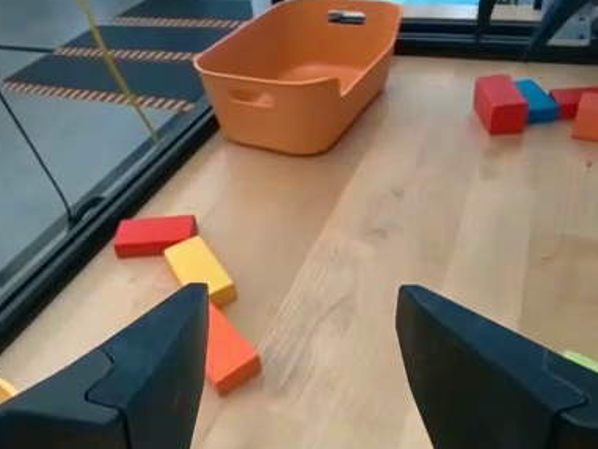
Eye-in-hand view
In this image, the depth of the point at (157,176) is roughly 17.6 inches.
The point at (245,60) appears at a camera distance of 20.9 inches.
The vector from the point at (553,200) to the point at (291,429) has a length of 10.3 inches.
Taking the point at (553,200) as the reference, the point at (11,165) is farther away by 69.3 inches.
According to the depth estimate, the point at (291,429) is 10.6 inches from the camera.
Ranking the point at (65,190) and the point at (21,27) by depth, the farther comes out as the point at (21,27).
